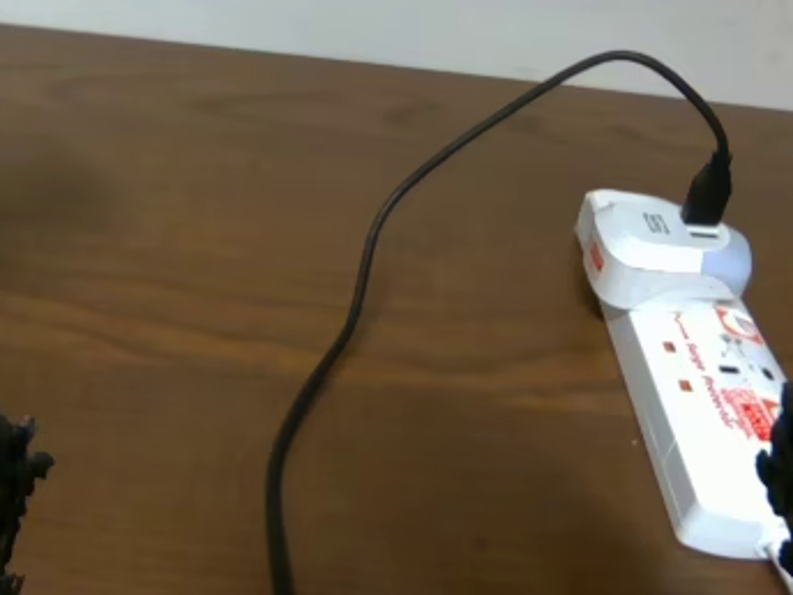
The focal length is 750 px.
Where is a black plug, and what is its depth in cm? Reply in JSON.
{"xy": [708, 194], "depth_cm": 36.5}
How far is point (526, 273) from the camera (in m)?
0.393
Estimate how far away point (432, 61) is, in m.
0.592
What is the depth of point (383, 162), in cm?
47.5
